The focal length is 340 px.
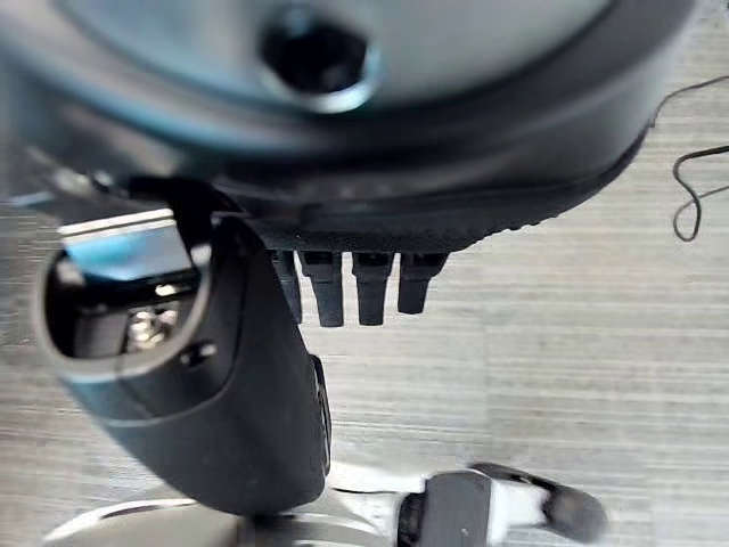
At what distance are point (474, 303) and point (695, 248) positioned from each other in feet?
1.237

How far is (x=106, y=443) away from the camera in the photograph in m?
0.766

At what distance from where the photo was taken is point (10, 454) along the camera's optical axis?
0.819 metres

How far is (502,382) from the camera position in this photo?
616mm

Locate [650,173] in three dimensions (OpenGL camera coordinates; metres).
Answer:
(0.523, 0.203, -0.625)

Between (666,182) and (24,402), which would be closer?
(666,182)

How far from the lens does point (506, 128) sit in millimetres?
52

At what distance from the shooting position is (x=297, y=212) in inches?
2.45

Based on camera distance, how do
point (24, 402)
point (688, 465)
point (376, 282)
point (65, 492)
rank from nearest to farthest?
point (376, 282), point (688, 465), point (65, 492), point (24, 402)

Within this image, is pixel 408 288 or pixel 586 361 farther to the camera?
pixel 586 361

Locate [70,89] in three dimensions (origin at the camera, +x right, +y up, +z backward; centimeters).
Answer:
(-3.8, 2.6, -4.4)

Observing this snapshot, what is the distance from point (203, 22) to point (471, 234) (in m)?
0.058

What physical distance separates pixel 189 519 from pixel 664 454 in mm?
700

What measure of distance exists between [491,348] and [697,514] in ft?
1.297

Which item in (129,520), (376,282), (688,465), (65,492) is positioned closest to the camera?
(376,282)

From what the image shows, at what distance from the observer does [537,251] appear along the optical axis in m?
0.644

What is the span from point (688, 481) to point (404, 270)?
2.333 ft

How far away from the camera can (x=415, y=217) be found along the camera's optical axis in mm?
65

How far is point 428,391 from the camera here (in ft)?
2.114

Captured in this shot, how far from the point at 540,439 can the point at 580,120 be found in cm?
66.3

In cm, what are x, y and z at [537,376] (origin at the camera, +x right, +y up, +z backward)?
(30.5, -16.1, -60.5)

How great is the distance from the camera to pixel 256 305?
0.067m

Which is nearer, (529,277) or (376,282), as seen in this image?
(376,282)
